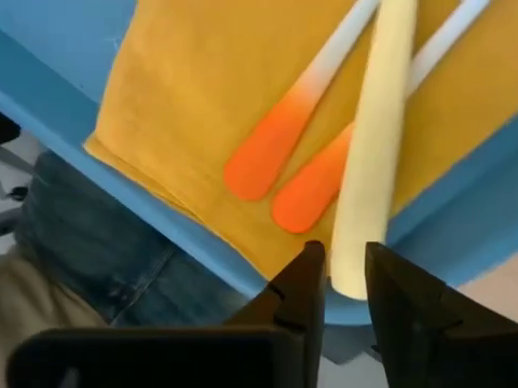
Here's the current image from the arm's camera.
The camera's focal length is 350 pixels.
The cloth at x=215, y=55 is located 8 centimeters from the end effector's fingertips.
